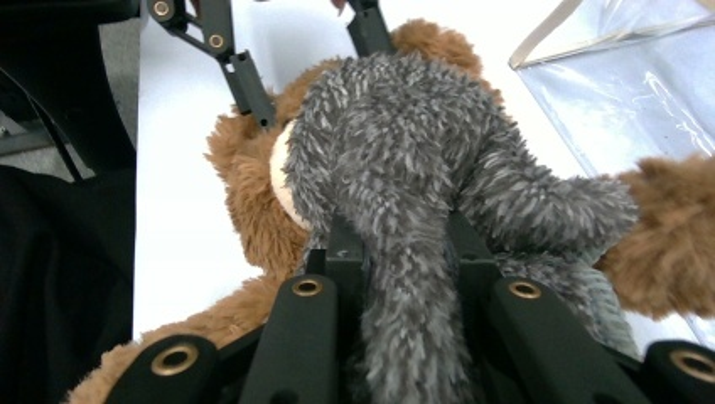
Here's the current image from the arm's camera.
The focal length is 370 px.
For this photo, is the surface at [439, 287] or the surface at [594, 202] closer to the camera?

The surface at [439, 287]

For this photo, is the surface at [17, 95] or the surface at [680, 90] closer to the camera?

The surface at [680, 90]

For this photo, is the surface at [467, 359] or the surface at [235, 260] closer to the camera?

The surface at [467, 359]

